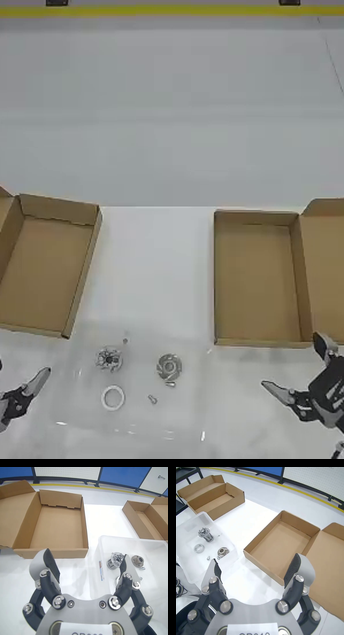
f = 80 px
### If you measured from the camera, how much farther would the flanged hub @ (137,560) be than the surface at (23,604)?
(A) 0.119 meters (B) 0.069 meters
(A)

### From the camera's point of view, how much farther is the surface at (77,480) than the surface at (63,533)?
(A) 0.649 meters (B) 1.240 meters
(B)

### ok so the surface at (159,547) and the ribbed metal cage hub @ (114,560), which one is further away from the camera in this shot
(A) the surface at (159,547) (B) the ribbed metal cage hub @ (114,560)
(A)

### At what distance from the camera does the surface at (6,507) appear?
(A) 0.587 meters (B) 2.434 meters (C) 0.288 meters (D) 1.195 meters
(C)

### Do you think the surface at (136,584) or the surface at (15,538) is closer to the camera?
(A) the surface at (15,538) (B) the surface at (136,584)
(B)

